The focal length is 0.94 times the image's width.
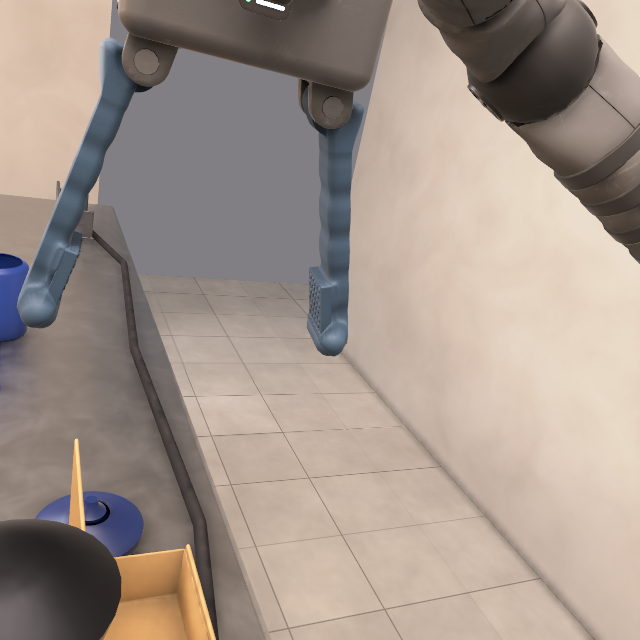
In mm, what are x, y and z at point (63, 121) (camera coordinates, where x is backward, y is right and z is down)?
(-2528, -1067, -826)

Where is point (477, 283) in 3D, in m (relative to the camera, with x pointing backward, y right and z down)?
(-2.341, 0.607, -0.141)

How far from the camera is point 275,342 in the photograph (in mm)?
3305

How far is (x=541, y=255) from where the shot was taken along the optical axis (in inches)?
80.68

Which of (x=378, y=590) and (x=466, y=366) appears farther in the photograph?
(x=466, y=366)

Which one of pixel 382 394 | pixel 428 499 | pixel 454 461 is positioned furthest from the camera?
pixel 382 394

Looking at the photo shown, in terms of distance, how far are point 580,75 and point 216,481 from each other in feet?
6.265

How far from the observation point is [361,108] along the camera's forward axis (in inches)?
10.34

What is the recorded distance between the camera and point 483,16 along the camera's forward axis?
1.272 ft

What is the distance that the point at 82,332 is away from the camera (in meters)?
1.095

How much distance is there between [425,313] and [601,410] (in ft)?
3.156

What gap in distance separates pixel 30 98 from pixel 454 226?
1791mm

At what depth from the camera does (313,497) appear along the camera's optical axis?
215.0cm

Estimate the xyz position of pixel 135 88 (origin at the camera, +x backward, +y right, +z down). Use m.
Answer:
(-0.239, -0.072, -0.091)

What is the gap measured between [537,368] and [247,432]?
1.136m

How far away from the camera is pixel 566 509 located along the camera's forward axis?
1.920 meters

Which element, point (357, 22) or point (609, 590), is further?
point (609, 590)

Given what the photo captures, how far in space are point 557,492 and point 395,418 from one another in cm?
94.7

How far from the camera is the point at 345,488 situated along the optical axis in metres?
2.236

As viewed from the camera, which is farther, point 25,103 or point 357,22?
point 25,103

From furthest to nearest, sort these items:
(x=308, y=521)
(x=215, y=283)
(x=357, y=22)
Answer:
(x=215, y=283)
(x=308, y=521)
(x=357, y=22)

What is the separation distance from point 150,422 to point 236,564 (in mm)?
290

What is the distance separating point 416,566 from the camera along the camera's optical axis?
1.938 metres
